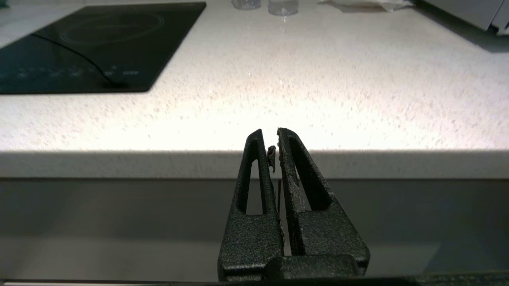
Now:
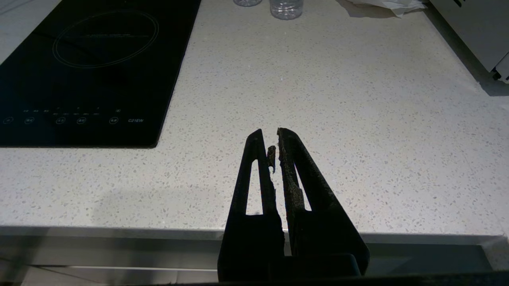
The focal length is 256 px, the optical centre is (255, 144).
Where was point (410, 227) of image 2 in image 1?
[431, 145]
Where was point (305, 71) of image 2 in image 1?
[303, 43]
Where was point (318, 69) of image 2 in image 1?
[315, 41]
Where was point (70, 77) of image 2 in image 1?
[73, 50]
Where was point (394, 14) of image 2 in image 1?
[385, 9]
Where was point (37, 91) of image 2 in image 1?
[38, 59]
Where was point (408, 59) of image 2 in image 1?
[403, 34]
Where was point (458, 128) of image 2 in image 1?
[465, 74]
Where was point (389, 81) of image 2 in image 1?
[386, 46]
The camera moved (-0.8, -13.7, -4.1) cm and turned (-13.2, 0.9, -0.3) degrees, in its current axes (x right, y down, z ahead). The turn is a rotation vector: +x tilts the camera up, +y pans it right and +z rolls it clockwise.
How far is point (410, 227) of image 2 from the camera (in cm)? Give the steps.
In image 1: (431, 145)
Lens distortion: small
With the camera's turn undone = (431, 145) rotated by (13.2, -0.9, 0.3) degrees = (430, 86)
Parallax in y = 86 - 227 = -141 px
Pixels from centre = 86 - 144 = -58 px
Depth = (focal length * move down - pixels from centre * move ahead) / parallax = (256 * (-13.7) - (-58) * (-4.1)) / (-141) = (-3507.2 - 237.8) / (-141) = -3745 / (-141) = 26.6 cm
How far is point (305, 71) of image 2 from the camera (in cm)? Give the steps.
In image 1: (303, 43)
Lens distortion: small
With the camera's turn undone = (303, 43) rotated by (13.2, -0.9, 0.3) degrees = (306, -33)
Parallax in y = -33 - 71 = -104 px
Pixels from centre = -33 - 144 = -177 px
Depth = (focal length * move down - pixels from centre * move ahead) / parallax = (256 * (-13.7) - (-177) * (-4.1)) / (-104) = (-3507.2 - 725.7) / (-104) = -4232.9 / (-104) = 40.7 cm
